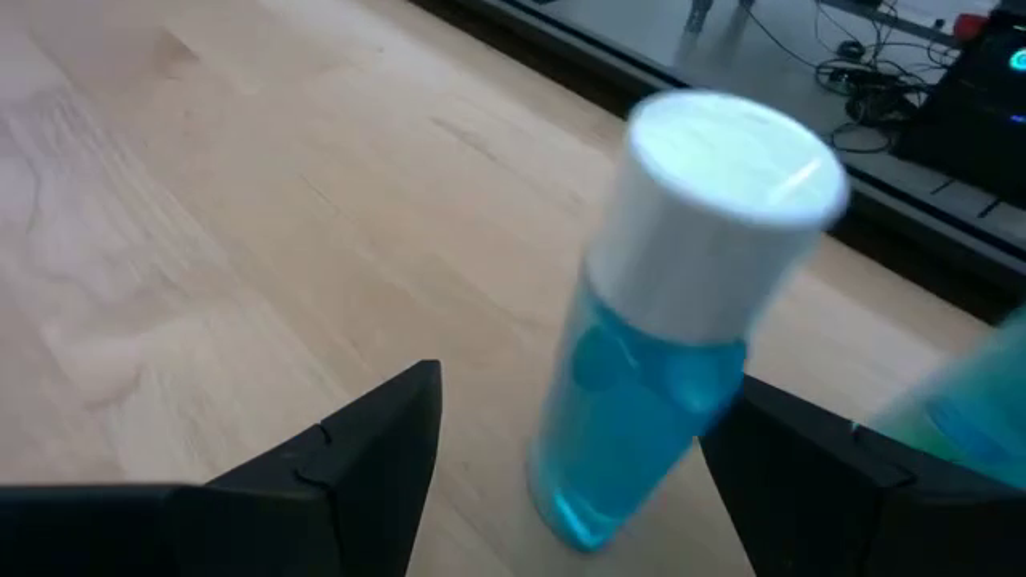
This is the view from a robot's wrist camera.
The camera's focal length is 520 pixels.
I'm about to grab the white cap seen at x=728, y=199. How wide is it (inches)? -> roughly 0.8 in
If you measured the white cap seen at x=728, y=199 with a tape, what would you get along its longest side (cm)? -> 2.8 cm, roughly.
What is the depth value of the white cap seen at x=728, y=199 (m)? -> I'd say 0.048 m.
